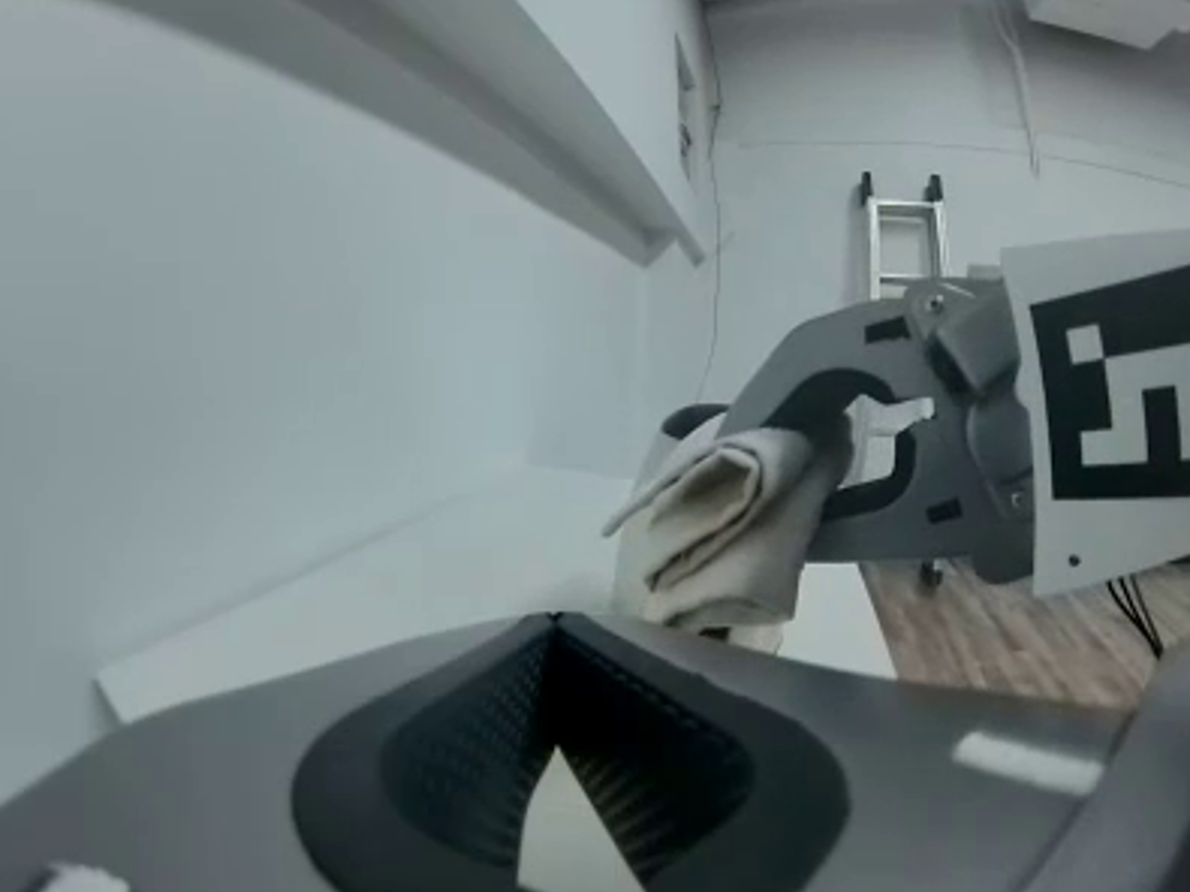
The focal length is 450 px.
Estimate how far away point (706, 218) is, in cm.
200.7
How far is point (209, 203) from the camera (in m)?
0.325
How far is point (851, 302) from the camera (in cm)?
194.0
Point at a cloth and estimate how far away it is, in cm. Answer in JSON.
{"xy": [724, 516], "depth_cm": 14.6}
